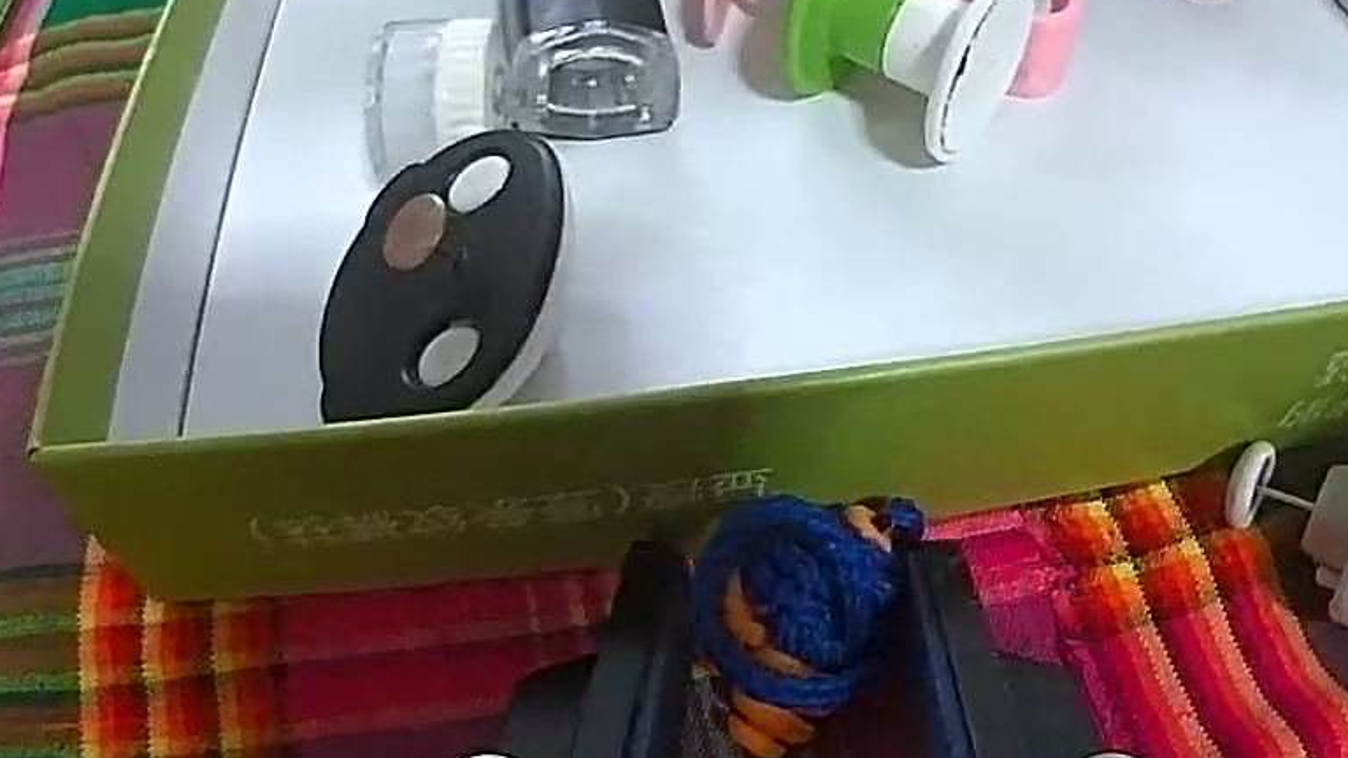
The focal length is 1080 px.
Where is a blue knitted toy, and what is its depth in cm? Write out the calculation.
Position in the image: (797, 583)
Endpoints: (694, 577), (873, 645)
Size in pixels = √((873 − 694)² + (645 − 577)²) = 191 px
Real size ≈ 2.0 cm
Depth = focal length × real size / size in pixels = 1080 × 2.0 / 191 = 11.3 cm
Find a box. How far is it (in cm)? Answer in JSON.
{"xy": [1334, 195], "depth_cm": 18.1}
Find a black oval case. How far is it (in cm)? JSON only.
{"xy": [457, 251], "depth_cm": 13.1}
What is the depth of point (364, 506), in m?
0.106
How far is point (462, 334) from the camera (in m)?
0.125
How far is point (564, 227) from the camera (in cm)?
12.9
